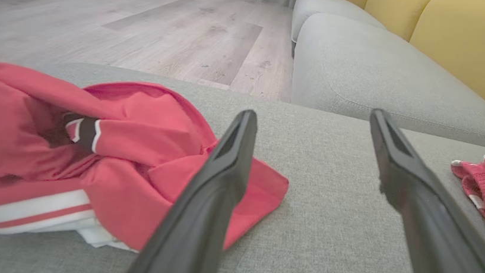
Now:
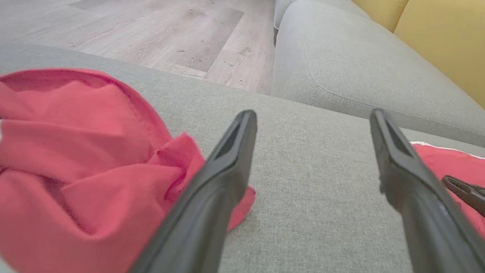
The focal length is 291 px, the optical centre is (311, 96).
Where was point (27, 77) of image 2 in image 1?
[100, 89]
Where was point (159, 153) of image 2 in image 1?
[208, 150]
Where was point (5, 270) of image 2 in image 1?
[98, 238]
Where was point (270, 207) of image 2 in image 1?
[300, 197]
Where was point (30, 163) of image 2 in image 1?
[125, 151]
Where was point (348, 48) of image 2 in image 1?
[365, 58]
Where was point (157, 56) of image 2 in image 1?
[183, 71]
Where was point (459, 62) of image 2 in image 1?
[475, 69]
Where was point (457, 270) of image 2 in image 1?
on the gripper
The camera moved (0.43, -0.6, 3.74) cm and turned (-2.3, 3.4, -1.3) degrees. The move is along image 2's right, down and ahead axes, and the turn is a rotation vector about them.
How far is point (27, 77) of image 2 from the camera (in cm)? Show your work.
In image 1: (100, 89)
Lens distortion: too large to triangulate
Depth ≈ 19.3 cm
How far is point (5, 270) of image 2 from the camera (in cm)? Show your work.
In image 1: (98, 238)
Lens distortion: too large to triangulate
Depth ≈ 12.0 cm
